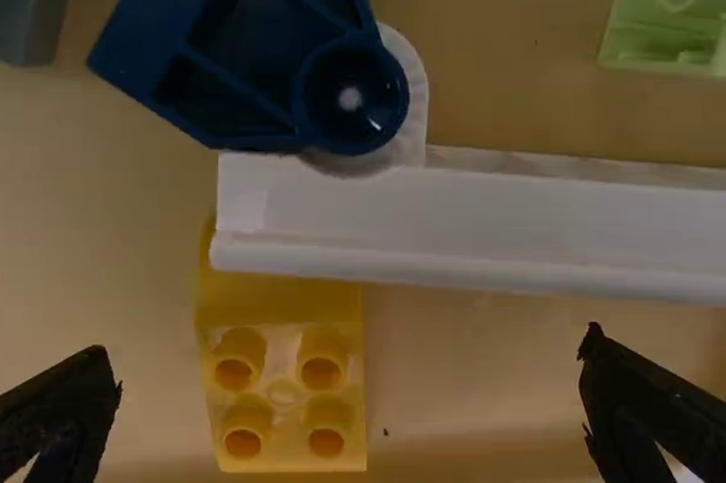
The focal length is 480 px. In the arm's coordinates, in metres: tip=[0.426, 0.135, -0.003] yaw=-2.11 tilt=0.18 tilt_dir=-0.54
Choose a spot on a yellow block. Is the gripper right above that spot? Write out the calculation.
Yellow block: at (284, 392)
Where the gripper would land: (348, 367)
Gap right in the image ≈ -0.014 m
Gap up in the image ≈ -0.005 m
Image right, in the arm's axes = (cos(yaw), sin(yaw)) = (cos(-2.11), sin(-2.11)) = (-0.513, -0.858)
Image up, in the arm's axes = (-sin(yaw), cos(yaw)) = (0.858, -0.513)
Move = gap right × image right + gap up × image up = -0.014 × (-0.513, -0.858) + (-0.005) × (0.858, -0.513) = (0.003, 0.015) m
Target = tip + move = (0.426, 0.135) + (0.003, 0.015) = (0.429, 0.150) m
Distance to move = √(0.003² + 0.015²) = 0.015 m
Lined up (within 0.02 m)? 0.015 < 0.02, so yes
